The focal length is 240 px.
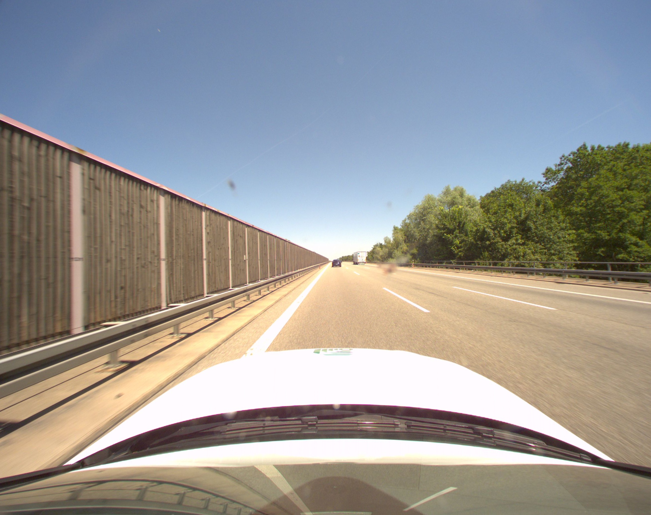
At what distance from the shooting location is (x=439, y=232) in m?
36.3

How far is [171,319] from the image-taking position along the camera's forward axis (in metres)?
4.05

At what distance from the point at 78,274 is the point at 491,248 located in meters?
31.6

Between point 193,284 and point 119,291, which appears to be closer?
point 119,291

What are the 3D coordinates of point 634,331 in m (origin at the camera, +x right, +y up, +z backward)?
(6.20, -1.52, -4.97)

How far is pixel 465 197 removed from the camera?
42.9 metres

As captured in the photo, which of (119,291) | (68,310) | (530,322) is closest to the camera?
(68,310)

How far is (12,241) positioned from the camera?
3193 mm

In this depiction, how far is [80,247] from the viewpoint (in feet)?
13.4

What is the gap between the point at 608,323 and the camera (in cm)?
557

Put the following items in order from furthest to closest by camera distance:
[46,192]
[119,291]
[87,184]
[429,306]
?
[429,306], [119,291], [87,184], [46,192]

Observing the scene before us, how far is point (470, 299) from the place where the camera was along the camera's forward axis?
9.24m

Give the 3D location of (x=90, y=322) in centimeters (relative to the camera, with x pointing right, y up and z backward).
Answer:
(-415, -112, -421)

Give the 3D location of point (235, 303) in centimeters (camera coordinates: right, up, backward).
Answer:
(-289, -144, -744)

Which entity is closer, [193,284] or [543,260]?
[193,284]

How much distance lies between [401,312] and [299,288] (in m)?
7.40

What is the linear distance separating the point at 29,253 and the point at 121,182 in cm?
207

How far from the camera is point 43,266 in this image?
354cm

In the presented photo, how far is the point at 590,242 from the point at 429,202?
22085mm

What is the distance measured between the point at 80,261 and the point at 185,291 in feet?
9.76

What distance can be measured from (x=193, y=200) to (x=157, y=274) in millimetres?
2650

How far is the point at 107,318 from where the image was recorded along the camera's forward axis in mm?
4533

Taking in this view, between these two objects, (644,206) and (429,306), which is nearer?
(429,306)
